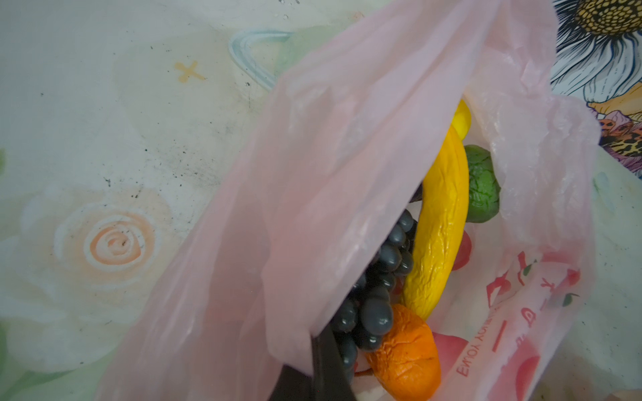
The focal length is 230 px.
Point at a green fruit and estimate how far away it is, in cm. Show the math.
Location: (485, 187)
Edges: (481, 147), (483, 221)
Size in the image = √((483 − 481)² + (221 − 147)²) = 74 px
Actual size ≈ 6.3 cm
Distance from the camera = focal length × actual size / size in the image = 230 × 6.3 / 74 = 19.6 cm
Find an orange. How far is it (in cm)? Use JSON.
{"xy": [404, 364], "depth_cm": 13.5}
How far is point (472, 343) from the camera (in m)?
0.153
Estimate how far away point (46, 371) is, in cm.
11.8
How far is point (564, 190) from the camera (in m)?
0.181
